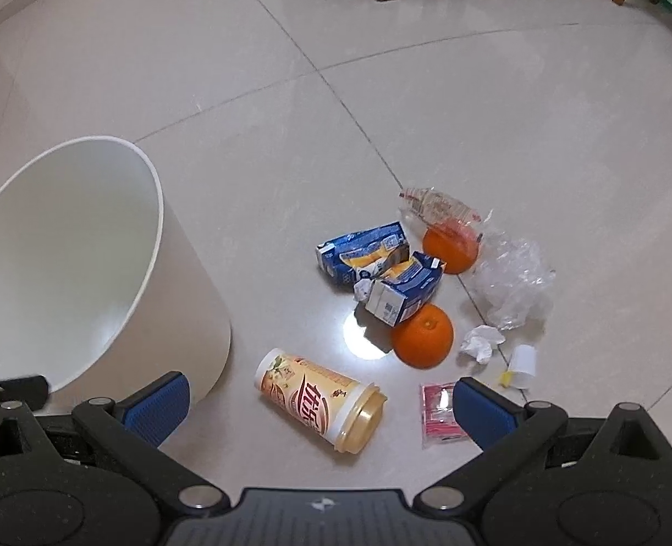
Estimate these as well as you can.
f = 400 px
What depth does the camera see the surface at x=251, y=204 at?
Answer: Roughly 0.589 meters from the viewpoint.
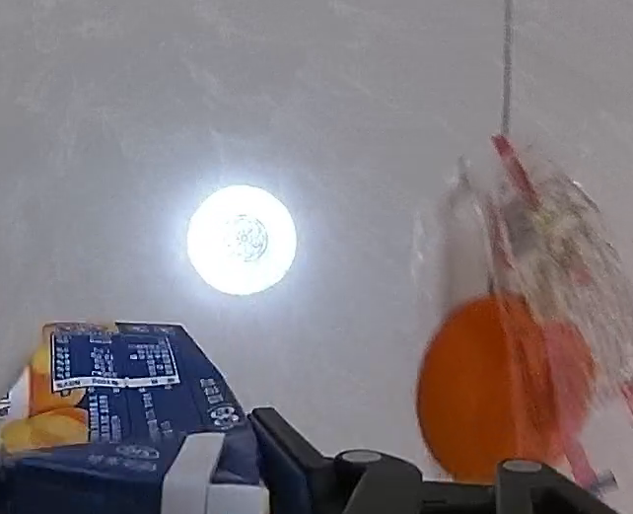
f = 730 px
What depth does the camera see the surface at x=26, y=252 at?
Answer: Roughly 0.233 meters from the viewpoint.
